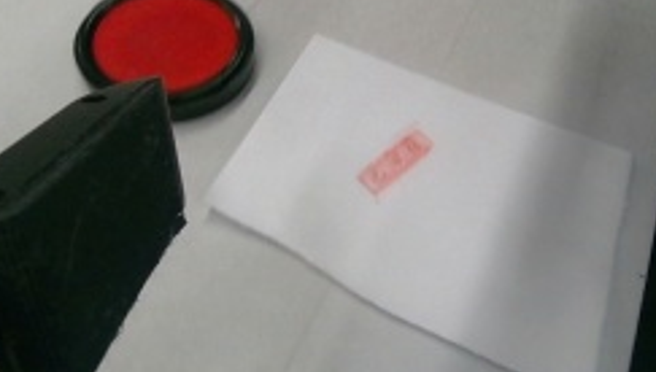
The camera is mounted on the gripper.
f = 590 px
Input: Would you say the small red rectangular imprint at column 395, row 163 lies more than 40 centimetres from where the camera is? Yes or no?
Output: No
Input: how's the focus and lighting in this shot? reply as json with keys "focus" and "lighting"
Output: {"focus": "soft and a bit blurry", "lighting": "dim with soft shadows"}
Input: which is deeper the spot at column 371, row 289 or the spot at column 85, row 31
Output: The spot at column 85, row 31
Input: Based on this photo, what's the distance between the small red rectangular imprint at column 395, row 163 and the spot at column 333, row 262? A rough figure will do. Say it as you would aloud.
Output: Five centimetres
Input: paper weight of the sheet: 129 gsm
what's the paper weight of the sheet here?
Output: 129 gsm
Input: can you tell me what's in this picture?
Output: a piece of white paper with a faint red rectangular stamp mark lies near a round red ink pad with a dark rim, and a dark blocky object pokes in from the left.
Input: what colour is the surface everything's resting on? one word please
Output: white
